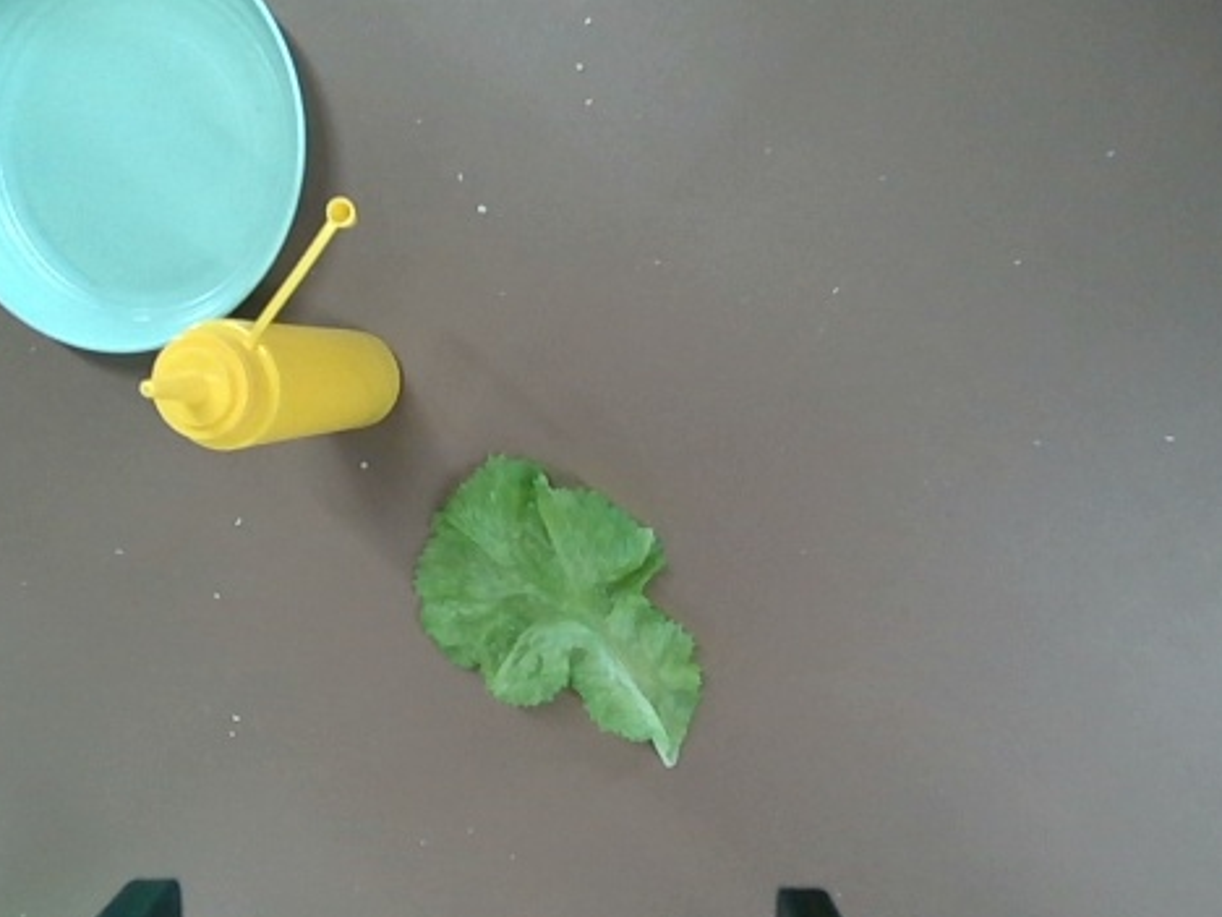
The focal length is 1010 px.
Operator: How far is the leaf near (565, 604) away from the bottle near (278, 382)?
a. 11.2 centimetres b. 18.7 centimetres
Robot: b.
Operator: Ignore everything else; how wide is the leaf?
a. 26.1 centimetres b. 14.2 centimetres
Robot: b.
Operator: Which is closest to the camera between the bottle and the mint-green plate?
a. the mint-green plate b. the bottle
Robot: b.
